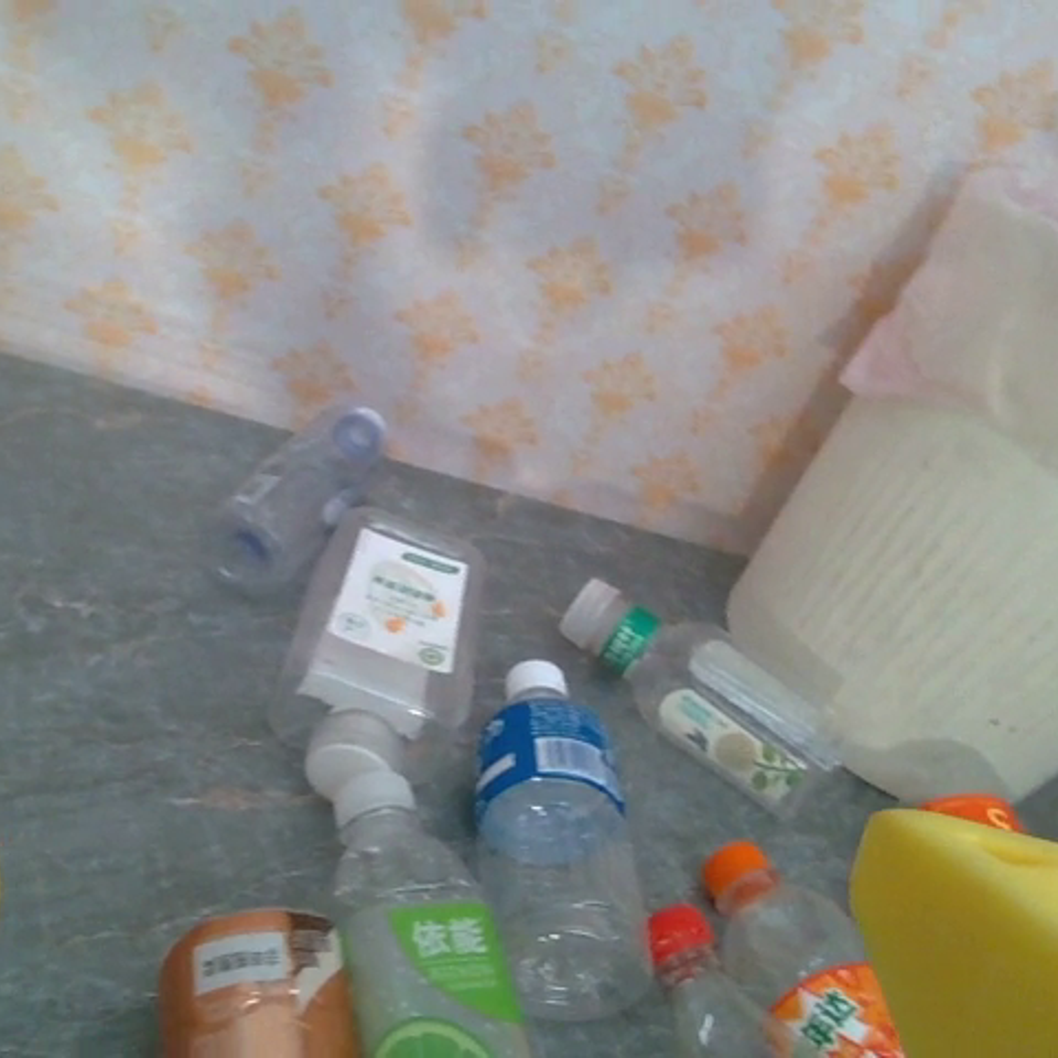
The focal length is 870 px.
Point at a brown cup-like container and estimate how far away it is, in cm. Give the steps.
Location: (247, 981)
Endpoints: (162, 983), (347, 983)
Size in pixels = 347 − 162 = 185 px
Real size ≈ 5.6 cm
Depth = focal length × real size / size in pixels = 870 × 5.6 / 185 = 26.3 cm
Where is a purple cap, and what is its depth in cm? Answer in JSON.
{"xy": [358, 433], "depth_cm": 55.7}
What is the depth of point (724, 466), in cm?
67.3
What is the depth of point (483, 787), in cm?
37.8
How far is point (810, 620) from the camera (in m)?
0.527
